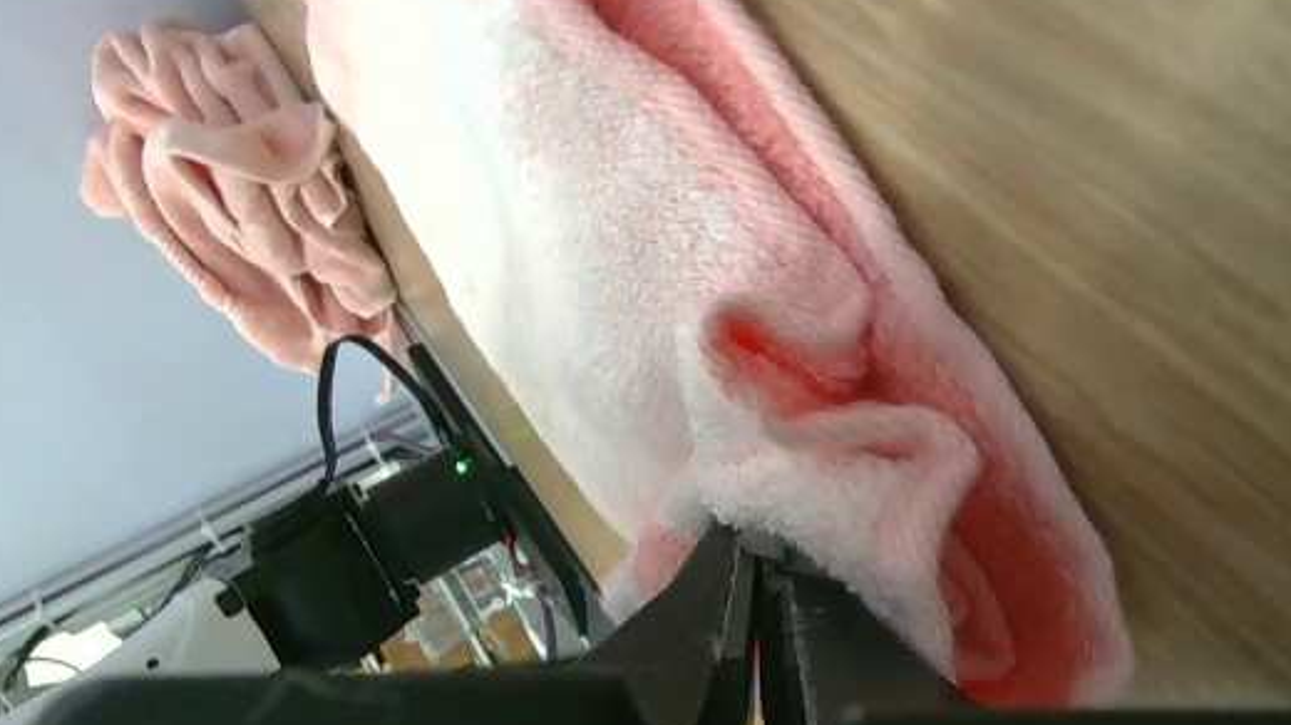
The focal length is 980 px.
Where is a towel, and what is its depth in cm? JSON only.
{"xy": [212, 152], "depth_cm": 43.3}
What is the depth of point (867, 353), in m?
0.118
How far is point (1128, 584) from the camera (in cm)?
10.2
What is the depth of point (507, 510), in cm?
53.3
